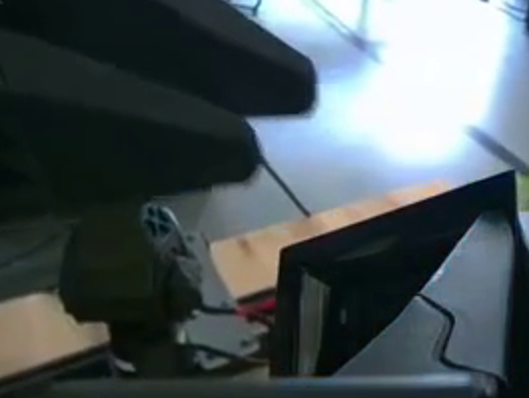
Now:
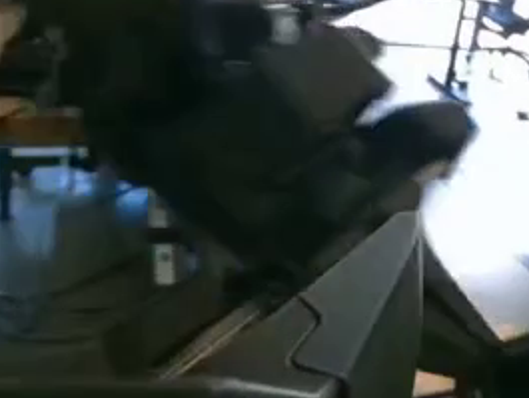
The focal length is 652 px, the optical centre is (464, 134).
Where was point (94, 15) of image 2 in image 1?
moved
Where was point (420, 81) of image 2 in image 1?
out of view
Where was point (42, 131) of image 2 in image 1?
out of view
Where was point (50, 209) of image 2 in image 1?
out of view
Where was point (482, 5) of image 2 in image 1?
out of view
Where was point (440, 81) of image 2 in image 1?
out of view
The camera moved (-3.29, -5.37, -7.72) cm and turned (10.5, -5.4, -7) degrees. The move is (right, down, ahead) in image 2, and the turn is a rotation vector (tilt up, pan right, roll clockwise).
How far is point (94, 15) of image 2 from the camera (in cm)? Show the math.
In image 1: it moved, so can't triangulate
Depth ≈ 21.5 cm
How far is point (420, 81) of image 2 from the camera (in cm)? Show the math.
In image 1: out of view, so can't triangulate
Depth ≈ 520.0 cm
